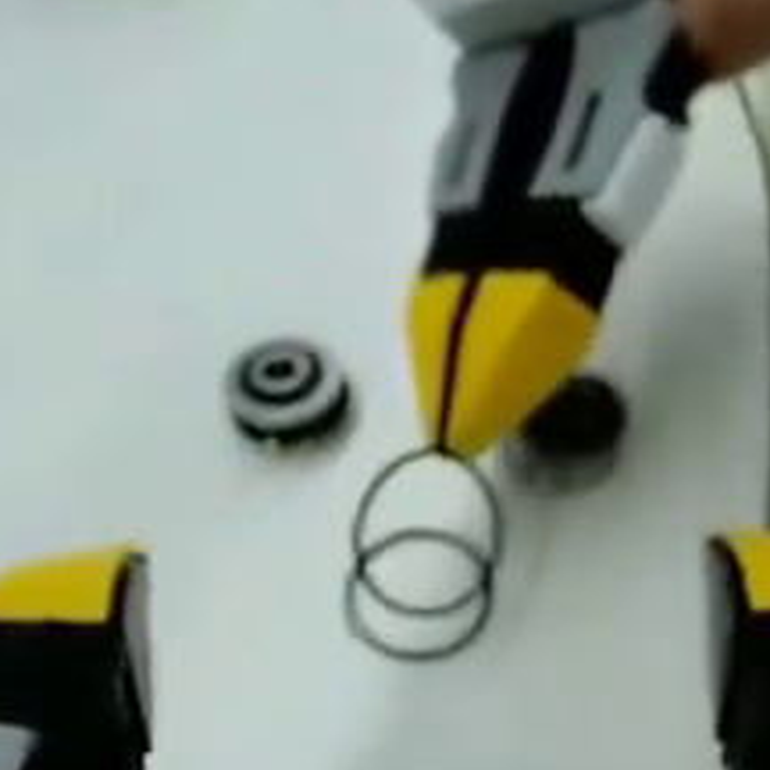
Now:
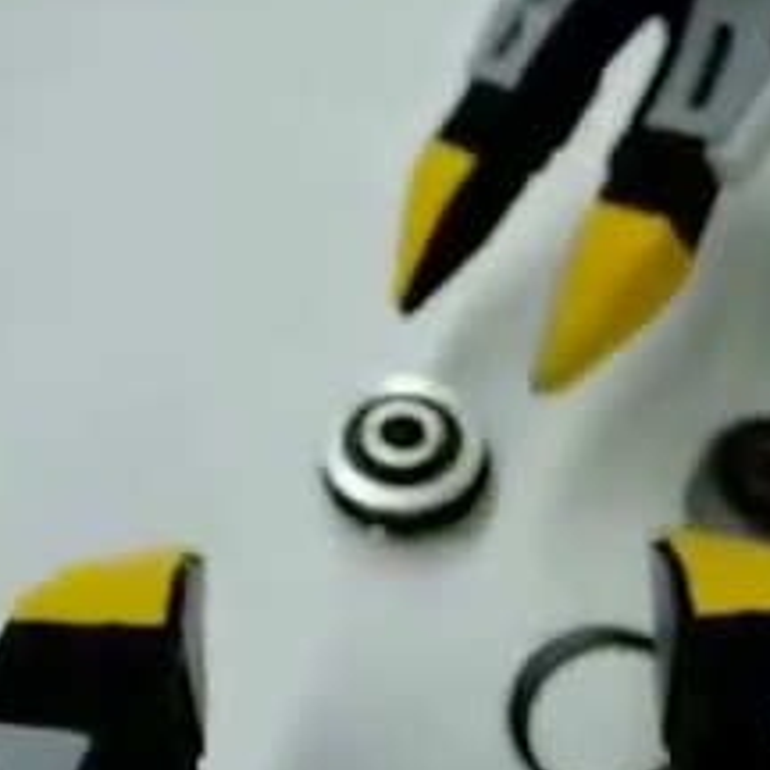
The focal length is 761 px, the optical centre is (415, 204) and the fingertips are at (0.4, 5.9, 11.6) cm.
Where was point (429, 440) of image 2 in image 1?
[299, 373]
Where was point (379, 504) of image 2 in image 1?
[267, 422]
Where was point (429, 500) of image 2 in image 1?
[302, 416]
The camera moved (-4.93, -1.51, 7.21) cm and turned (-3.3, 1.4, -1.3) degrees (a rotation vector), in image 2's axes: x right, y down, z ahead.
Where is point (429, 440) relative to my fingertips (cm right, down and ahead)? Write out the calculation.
Same point in image 1: (299, 373)
Lens distortion: small
Corrected for the turn = (299, 373) rotated by (3.3, -1.4, 1.3) degrees = (278, 325)
Disparity in x = 278 − 429 = -151 px
Pixels from centre = 278 − 415 = -137 px
Depth = (focal length × move right − pixels from centre × move ahead) / disparity = (761 × (-4.93) − (-137) × 7.21) / (-151) = (-3751.73 − (-987.77)) / (-151) = -2763.96 / (-151) = 18.3 cm
Right of the camera ≈ 0.4 cm
Down from the camera ≈ 5.9 cm
Offset = (right, down, depth) − fingertips = (0.4, 5.9, 18.3) − (0.4, 5.9, 11.6) = (0.0, 0.0, 6.7) cm
Between the fingers? no
